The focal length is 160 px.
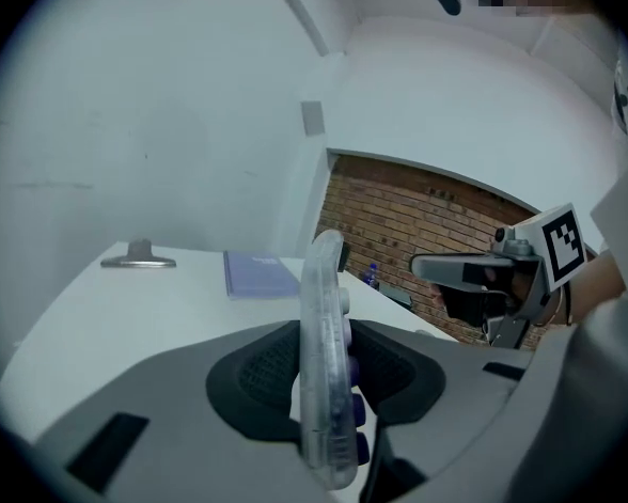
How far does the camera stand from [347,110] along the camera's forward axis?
0.933 metres

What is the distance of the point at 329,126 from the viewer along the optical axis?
98.9 cm

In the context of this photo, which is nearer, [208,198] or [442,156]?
[208,198]

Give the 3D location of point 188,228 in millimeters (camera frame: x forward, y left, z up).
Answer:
(607, 549, 97)

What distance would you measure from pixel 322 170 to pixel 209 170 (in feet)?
2.573

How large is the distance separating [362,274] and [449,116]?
52.31 inches

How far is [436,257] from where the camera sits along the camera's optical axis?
0.143 m

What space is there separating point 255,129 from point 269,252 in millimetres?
809

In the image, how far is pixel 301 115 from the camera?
91.2 centimetres

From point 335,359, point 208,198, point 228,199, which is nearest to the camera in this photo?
point 335,359

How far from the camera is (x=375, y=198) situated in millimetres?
1112

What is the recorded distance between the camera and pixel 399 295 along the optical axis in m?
1.032

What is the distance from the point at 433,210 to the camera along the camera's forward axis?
95.0cm

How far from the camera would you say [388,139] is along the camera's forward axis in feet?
2.845

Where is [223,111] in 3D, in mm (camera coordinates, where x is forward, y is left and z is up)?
(515, 406, 604)

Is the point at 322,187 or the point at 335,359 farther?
the point at 322,187

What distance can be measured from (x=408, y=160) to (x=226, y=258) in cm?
113.5

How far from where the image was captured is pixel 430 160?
2.573 feet

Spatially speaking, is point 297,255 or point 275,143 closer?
point 275,143

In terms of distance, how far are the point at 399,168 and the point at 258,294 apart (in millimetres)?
1220

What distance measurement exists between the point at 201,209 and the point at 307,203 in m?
0.685

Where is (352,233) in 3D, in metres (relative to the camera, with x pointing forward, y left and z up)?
(1.216, -0.301, 0.140)

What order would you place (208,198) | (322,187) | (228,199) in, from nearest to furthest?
(208,198) → (228,199) → (322,187)
